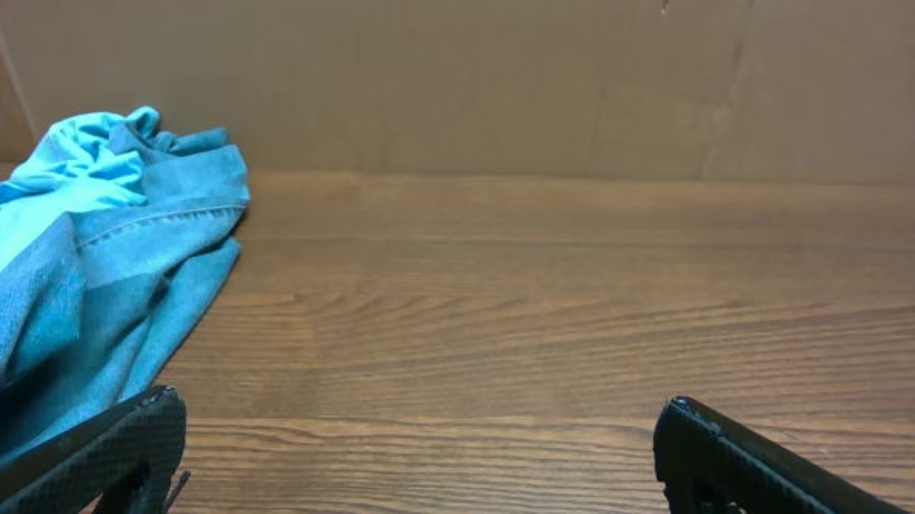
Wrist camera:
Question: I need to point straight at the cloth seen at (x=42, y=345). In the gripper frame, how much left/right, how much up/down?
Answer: The gripper should go 18.4 cm left and 7.9 cm down.

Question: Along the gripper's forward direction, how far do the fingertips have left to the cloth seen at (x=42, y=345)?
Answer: The cloth seen at (x=42, y=345) is 12.0 cm ahead.

